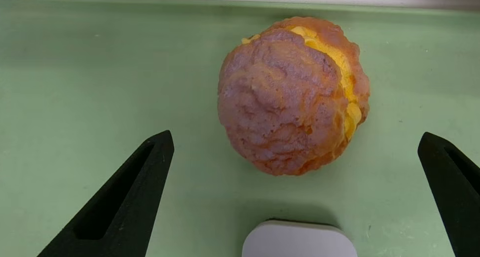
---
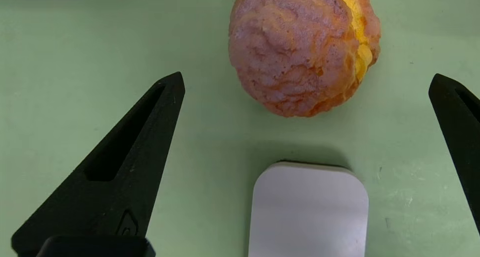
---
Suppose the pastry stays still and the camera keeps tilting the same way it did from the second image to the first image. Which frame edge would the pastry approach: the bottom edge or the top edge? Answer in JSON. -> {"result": "the bottom edge"}
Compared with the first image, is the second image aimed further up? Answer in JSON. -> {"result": "no"}
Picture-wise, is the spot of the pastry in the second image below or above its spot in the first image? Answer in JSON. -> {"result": "above"}
